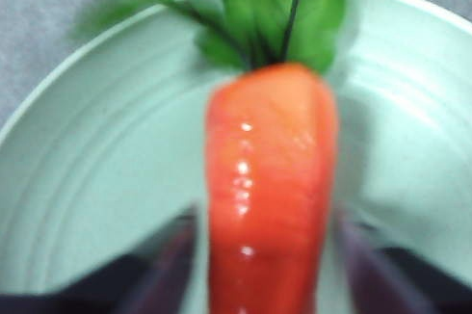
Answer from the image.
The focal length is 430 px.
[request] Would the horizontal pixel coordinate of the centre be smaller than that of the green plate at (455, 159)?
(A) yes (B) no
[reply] A
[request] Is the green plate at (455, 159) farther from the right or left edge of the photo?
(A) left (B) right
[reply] A
